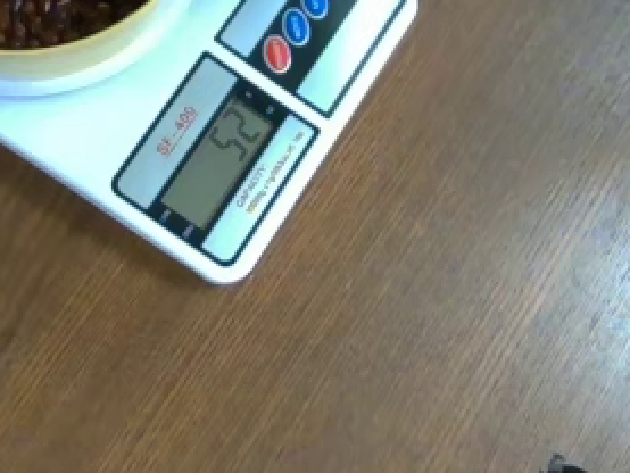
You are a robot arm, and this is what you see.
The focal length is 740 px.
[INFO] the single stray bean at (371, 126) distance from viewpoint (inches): no single stray bean in this image
[INFO] the scale at (242, 146) depth value (inches): 11.4
[INFO] line length point (237, 408) to point (362, 162) (inches): 4.5
[INFO] point (69, 87) distance from lens (inches): 10.5
